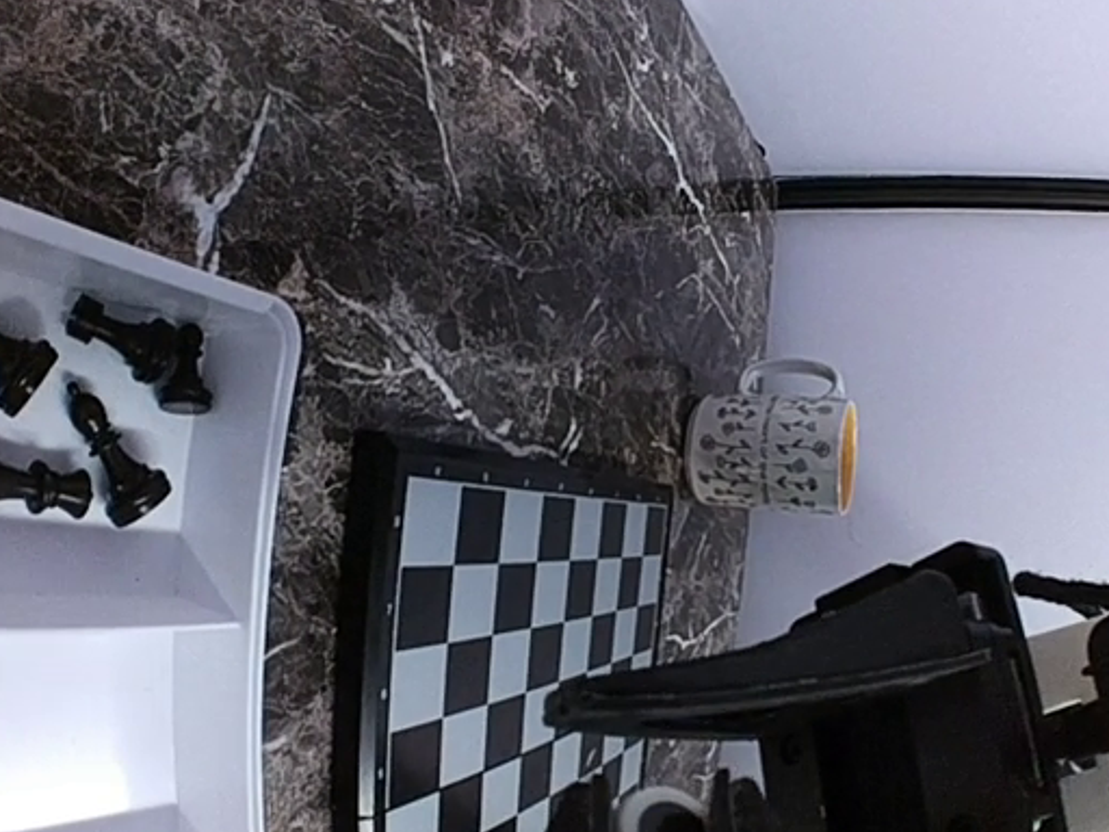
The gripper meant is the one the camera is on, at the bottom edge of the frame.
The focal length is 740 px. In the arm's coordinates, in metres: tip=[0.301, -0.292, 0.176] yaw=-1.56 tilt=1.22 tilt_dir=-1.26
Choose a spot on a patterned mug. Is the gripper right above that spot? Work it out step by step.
Patterned mug: pixel (774, 453)
Where the gripper would land: (134, 628)
Gap right in the picture ≈ 0.435 m
Gap up in the picture ≈ -0.036 m (measured parallel to the ground, though from here the point appears above the landing spot)
Picture right, in the arm's axes = (cos(yaw), sin(yaw)) = (cos(-1.56), sin(-1.56)) = (0.011, -1.000)
Picture up, in the arm's axes = (-sin(yaw), cos(yaw)) = (1.000, 0.011)
Move = gap right × picture right + gap up × picture up = 0.435 × (0.011, -1.000) + (-0.036) × (1.000, 0.011) = (-0.031, -0.435) m
Goal = tip + move = (0.301, -0.292) + (-0.031, -0.435) = (0.270, -0.727) m
Length of the move = √((-0.031)² + (-0.435)²) = 0.436 m
Lined up (within 0.02 m)? 0.436 ≥ 0.02, so no
